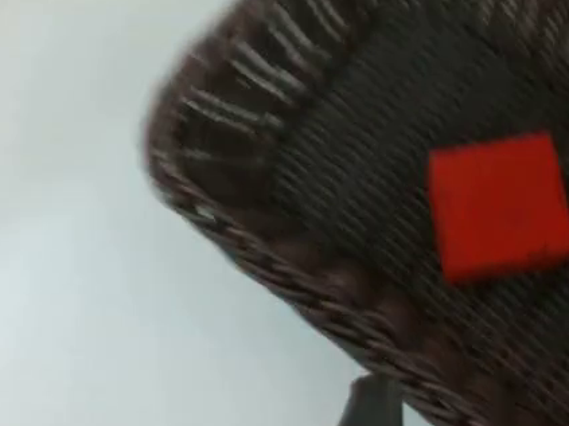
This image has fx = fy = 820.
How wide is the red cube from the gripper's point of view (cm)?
Approx. 5.3 cm.
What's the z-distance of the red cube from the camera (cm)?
Approx. 32.9 cm.
